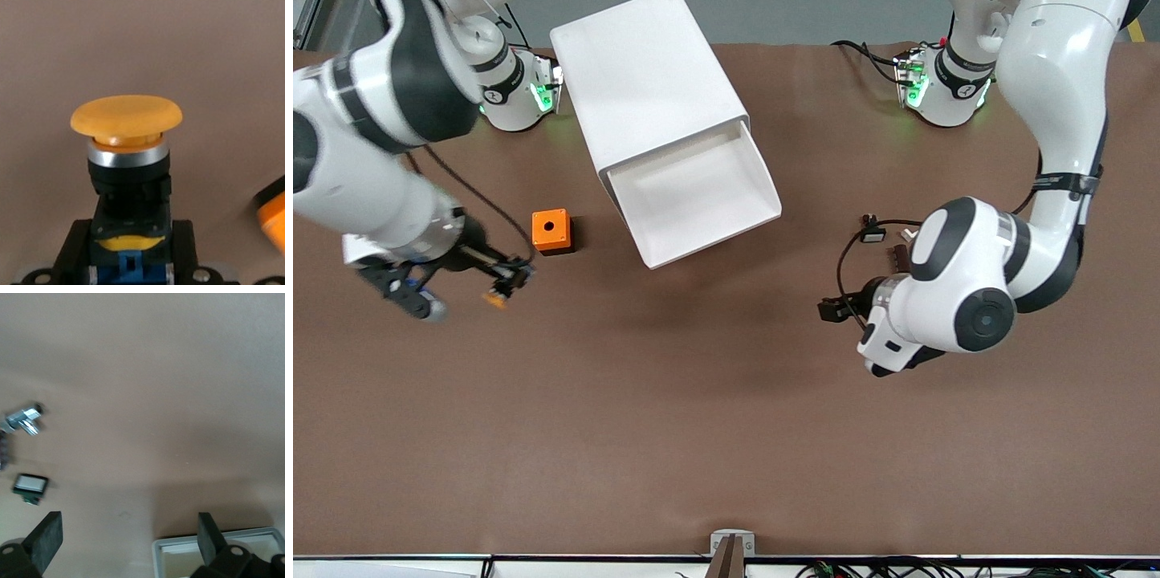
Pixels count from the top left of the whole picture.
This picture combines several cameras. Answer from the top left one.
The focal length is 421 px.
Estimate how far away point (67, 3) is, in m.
0.464
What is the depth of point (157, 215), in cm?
14.1
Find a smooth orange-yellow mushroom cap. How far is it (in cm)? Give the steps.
Pixel: (126, 119)
Opposite edges: (71, 121), (181, 121)
Span in pixels = 181 - 71 = 110 px
Physical span: about 3.8 cm
Depth = focal length * physical span / span in pixels = 421 * 3.8 / 110 = 14.5 cm
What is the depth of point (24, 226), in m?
0.542
